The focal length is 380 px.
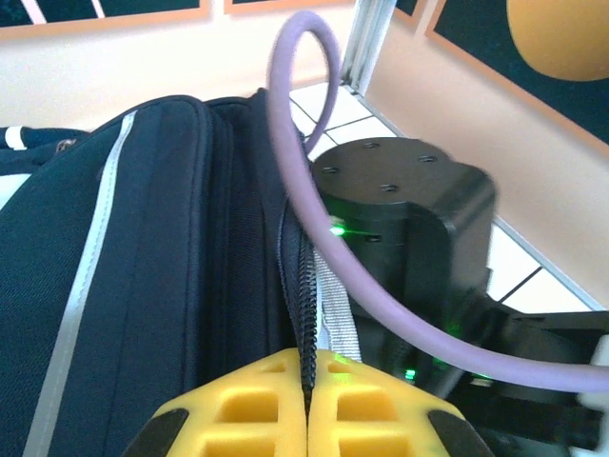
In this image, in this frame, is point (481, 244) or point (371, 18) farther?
point (371, 18)

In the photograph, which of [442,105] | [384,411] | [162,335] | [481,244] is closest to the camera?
[384,411]

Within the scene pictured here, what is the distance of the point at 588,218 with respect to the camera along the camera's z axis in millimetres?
440

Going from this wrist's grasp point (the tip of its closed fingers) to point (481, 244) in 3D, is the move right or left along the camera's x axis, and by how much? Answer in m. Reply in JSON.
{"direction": "right", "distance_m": 0.063}

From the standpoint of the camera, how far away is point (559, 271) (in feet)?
1.55

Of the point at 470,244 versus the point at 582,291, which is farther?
the point at 582,291

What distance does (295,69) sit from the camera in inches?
23.04

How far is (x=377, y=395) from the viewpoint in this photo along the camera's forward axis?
0.235 feet

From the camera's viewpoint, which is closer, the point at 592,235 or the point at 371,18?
the point at 592,235

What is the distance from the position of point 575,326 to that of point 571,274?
400 millimetres

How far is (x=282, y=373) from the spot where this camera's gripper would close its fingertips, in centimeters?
1.8

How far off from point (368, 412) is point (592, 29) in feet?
1.61

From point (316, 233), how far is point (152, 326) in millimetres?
60

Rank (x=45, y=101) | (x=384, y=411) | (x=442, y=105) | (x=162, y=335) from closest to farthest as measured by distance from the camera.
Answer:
(x=384, y=411), (x=162, y=335), (x=45, y=101), (x=442, y=105)

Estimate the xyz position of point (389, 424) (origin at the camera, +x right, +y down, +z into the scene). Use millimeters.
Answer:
(14, 31, 61)

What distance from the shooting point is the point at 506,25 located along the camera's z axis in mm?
448

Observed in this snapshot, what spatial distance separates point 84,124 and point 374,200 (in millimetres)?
446

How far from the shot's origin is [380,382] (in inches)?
2.90

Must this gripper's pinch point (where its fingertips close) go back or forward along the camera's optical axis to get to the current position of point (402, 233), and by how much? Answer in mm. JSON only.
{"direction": "forward", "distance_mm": 31}

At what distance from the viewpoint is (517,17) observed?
436 mm

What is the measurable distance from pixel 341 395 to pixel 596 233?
19.68 inches

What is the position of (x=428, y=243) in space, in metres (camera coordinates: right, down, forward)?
(0.040, 0.004, 0.120)

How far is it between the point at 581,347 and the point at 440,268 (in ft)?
0.22

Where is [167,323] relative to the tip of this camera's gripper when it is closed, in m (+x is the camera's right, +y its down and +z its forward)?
(-0.042, -0.006, 0.019)

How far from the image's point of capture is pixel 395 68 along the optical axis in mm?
592

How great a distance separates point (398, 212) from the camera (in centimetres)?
12.1

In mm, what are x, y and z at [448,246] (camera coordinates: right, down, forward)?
(45, 5, 115)
